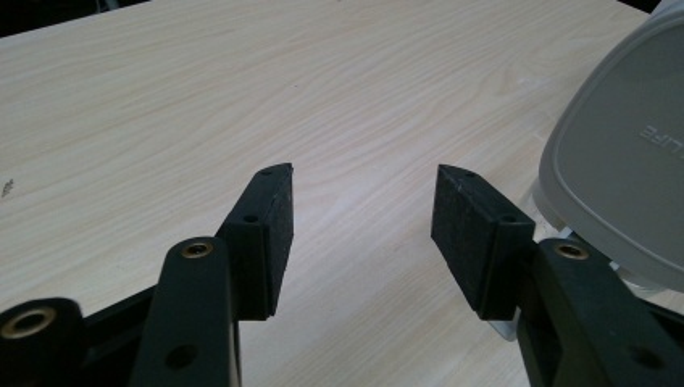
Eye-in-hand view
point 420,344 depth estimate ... 199 mm
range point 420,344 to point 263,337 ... 89 mm
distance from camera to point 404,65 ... 358 mm
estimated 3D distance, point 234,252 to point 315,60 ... 314 mm
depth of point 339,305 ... 210 mm
